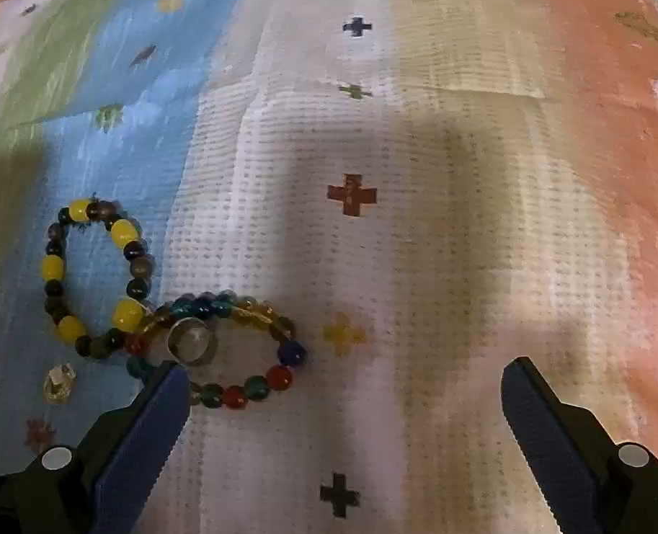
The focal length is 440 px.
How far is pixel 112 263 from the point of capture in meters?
0.190

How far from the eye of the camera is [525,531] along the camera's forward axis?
12.3 centimetres

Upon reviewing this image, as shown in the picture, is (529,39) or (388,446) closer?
(388,446)

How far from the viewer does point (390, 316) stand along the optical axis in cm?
16.0

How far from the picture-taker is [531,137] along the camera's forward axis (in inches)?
6.97

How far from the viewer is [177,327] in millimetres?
172

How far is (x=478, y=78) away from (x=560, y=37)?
0.069 m

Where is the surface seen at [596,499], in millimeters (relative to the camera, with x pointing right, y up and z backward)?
(48, -43, -62)

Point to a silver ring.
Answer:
[190, 342]

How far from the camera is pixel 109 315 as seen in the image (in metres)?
0.181

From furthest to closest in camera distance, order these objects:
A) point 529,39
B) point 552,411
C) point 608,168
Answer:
point 529,39 > point 608,168 > point 552,411

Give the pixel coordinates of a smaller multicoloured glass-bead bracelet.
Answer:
(275, 377)

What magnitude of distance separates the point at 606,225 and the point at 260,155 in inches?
6.08

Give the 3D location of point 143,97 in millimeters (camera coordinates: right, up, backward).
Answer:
(-107, 96, -225)

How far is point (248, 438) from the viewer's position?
15.2 centimetres

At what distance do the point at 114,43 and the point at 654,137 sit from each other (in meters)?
0.337

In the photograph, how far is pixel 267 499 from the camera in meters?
0.143

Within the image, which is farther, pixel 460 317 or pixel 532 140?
pixel 532 140

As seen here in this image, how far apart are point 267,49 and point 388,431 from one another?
0.200 meters
